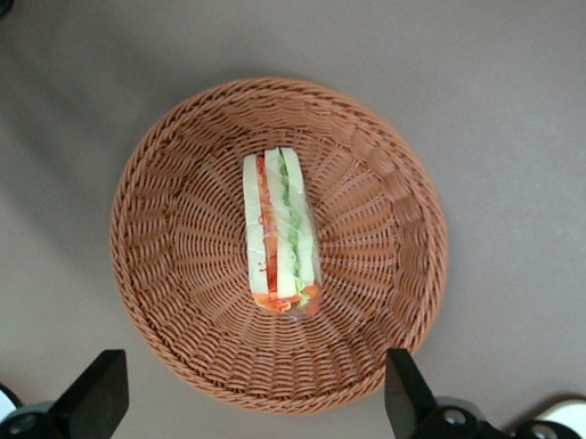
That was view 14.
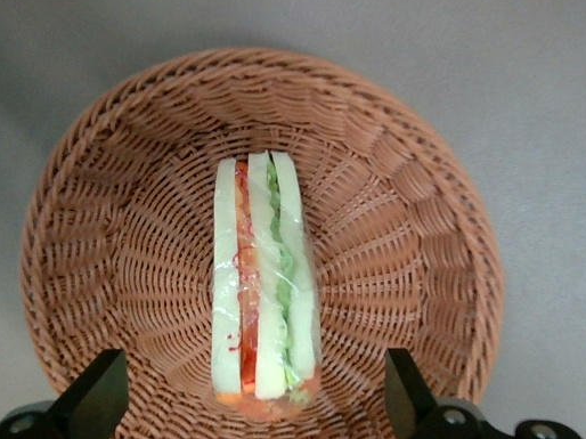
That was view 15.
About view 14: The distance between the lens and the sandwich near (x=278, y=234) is 32.3 cm.
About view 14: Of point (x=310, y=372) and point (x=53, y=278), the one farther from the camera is point (x=53, y=278).
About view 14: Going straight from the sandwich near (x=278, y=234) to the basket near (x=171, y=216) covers 15.5 cm.
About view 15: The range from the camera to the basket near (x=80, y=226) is 29.5 cm.
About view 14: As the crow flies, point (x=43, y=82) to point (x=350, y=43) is 30.7 cm.
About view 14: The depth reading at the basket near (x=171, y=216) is 43.4 cm.
